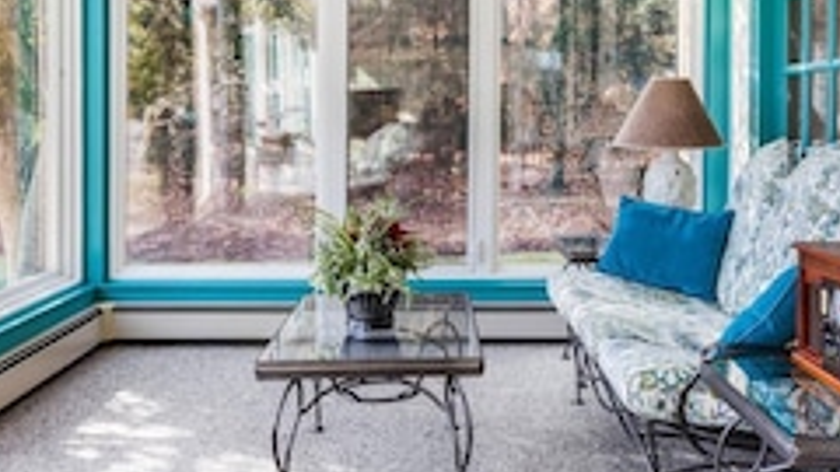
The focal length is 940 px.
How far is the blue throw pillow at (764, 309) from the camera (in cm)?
228.7
